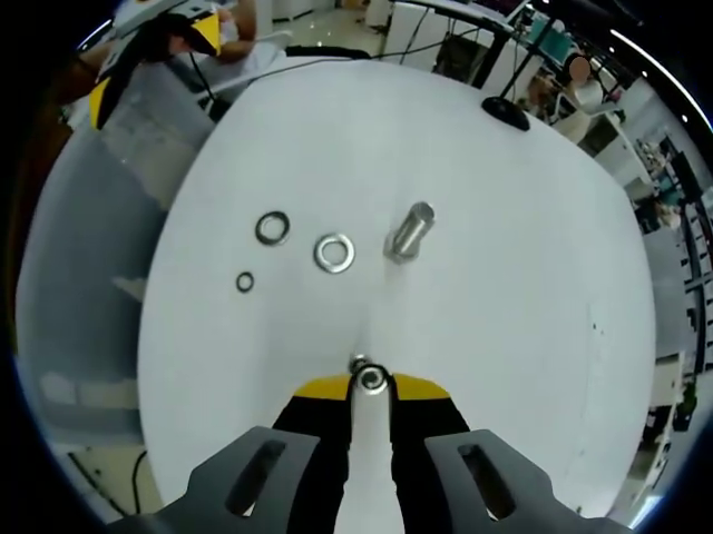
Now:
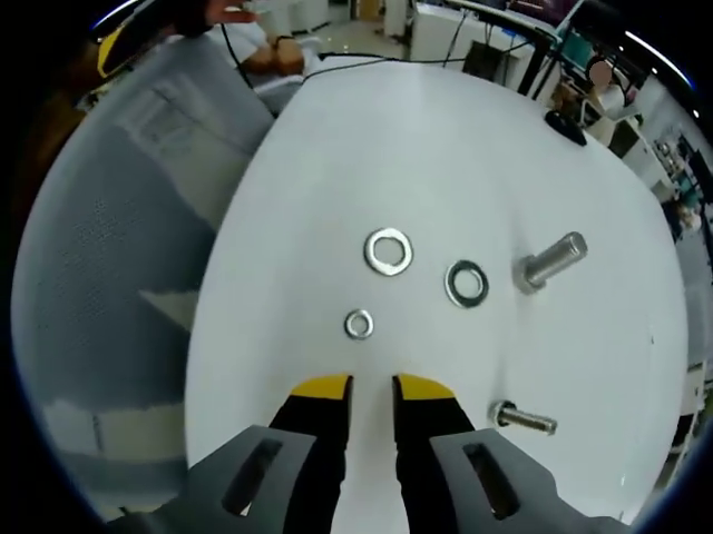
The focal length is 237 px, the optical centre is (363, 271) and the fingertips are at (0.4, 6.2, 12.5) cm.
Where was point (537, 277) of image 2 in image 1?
[405, 248]
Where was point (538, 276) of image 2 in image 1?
[405, 247]
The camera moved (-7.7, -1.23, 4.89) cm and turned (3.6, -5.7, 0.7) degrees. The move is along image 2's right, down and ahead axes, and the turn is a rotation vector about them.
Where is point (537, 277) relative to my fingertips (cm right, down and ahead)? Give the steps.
In image 1: (405, 248)
Lens distortion: too large to triangulate
Depth ≈ 14.2 cm
Right of the camera ≈ 13.0 cm
Down from the camera ≈ 0.4 cm
From the fingertips = (right, down, depth) - fingertips = (13.0, 0.4, 14.2) - (0.4, 6.2, 12.5) = (12.6, -5.8, 1.7) cm
Would the fingertips close on that exact spot? no
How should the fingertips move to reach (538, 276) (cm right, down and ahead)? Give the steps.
In image 1: (405, 247)
Lens distortion: too large to triangulate
Depth ≈ 14.1 cm
Right of the camera ≈ 13.0 cm
Down from the camera ≈ 0.3 cm
From the fingertips = (right, down, depth) - fingertips = (13.0, 0.3, 14.1) - (0.4, 6.2, 12.5) = (12.6, -5.9, 1.6) cm
Would the fingertips close on that exact spot? no
